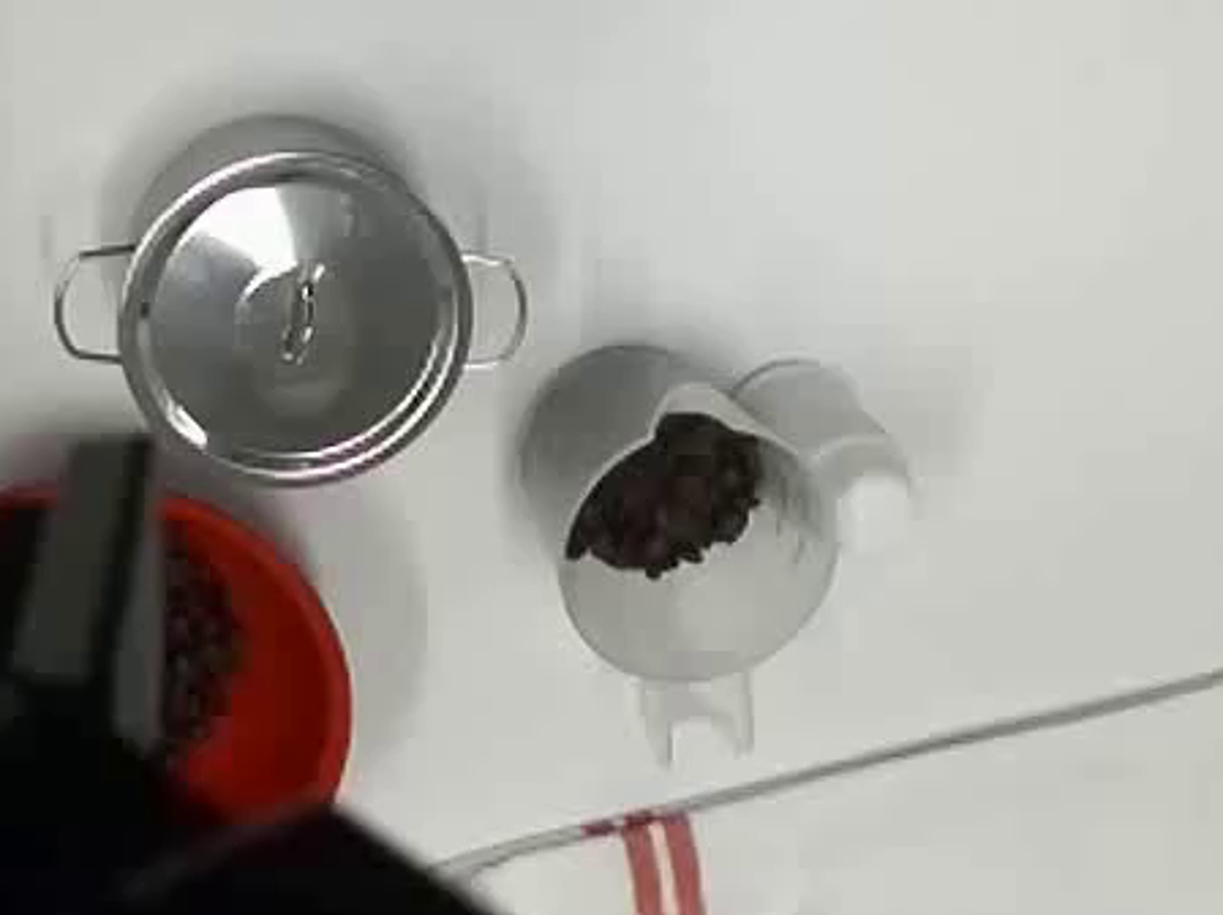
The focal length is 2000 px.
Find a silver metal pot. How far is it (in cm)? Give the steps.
Location: (300, 276)
Edge pixels: (177, 439), (402, 180)
Apparent span = √((402 - 177)² + (439 - 180)²) = 343 px
True span ≈ 9.7 cm
Distance from the camera = focal length × true span / apparent span = 2000 × 9.7 / 343 = 56.6 cm
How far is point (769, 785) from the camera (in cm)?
70.2
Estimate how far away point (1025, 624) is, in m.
0.692
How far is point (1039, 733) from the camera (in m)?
0.707
